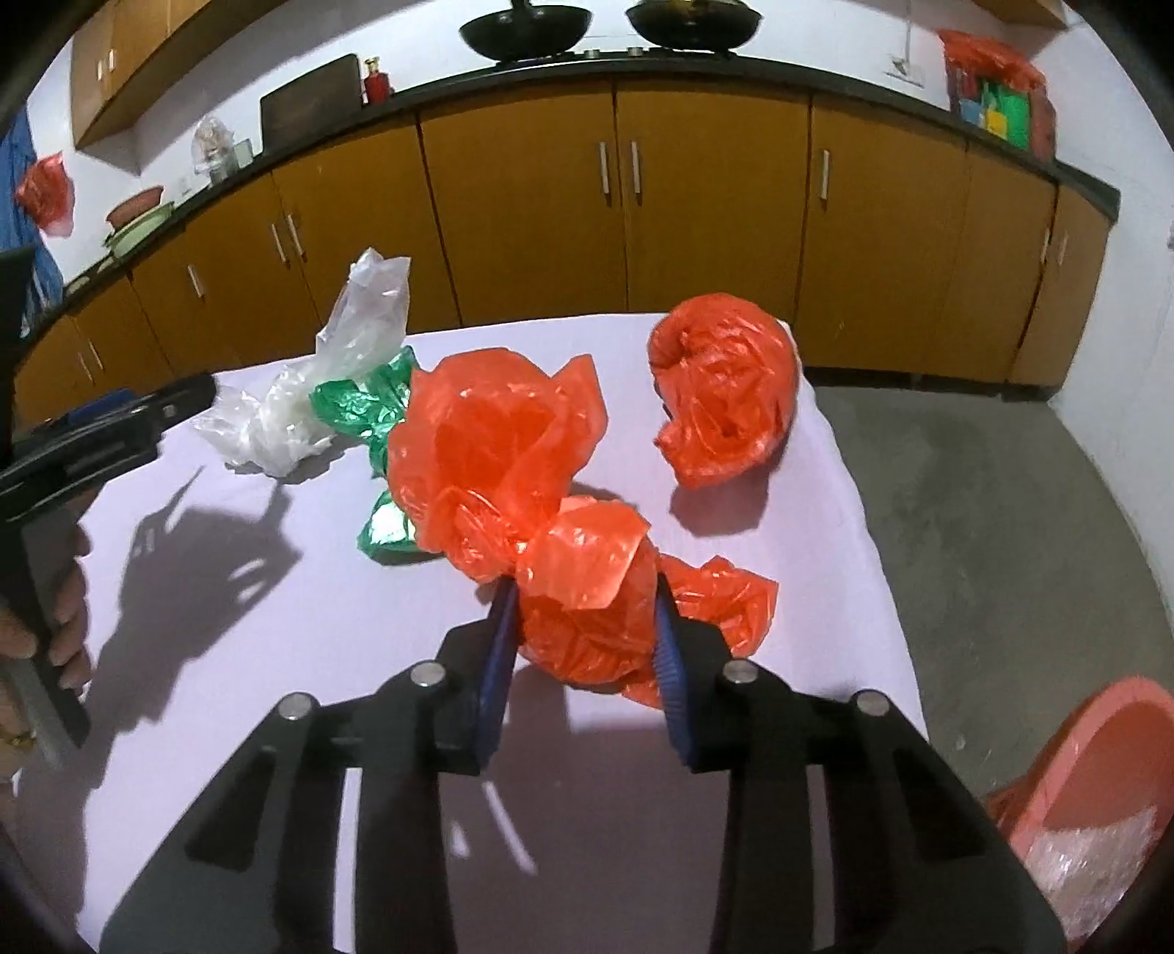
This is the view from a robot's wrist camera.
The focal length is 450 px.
**How much jaw opening does the red bag located at <588, 568> require?**
roughly 0.03 m

